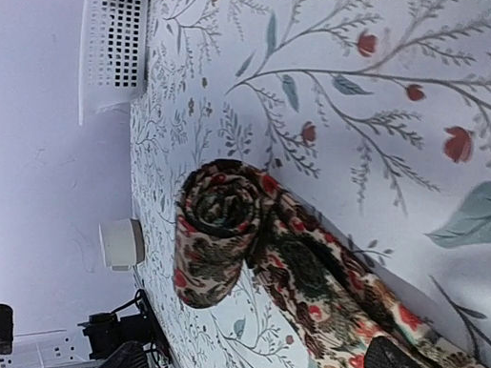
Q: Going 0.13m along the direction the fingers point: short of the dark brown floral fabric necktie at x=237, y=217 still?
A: No
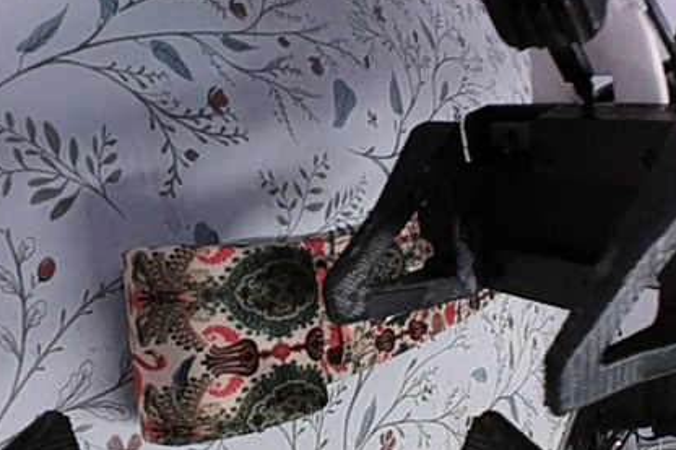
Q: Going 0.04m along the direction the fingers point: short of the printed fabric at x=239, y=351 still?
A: Yes
